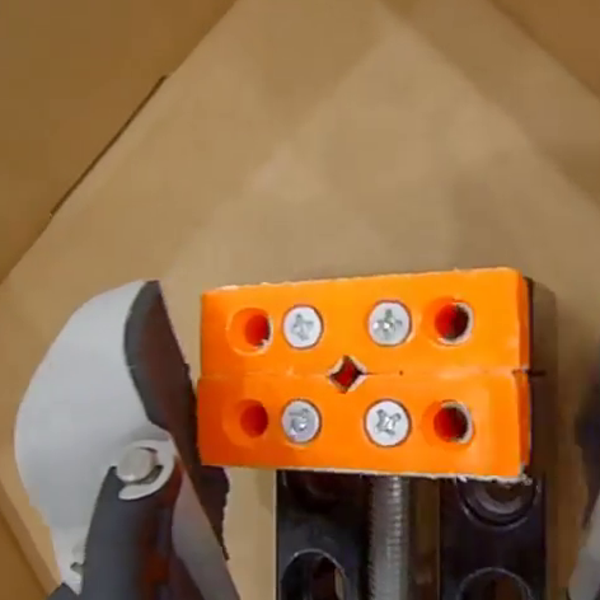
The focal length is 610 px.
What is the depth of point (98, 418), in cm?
9.4
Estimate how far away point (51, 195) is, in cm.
16.9
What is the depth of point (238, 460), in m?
0.104
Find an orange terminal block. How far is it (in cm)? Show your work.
Position in the image: (395, 376)
Opposite edges: (202, 374), (526, 374)
Span in the image = 526 − 202 = 324 px
Physical span ≈ 5.5 cm
Distance from the camera = focal length × physical span ÷ span in the image = 610 × 5.5 ÷ 324 = 10.4 cm
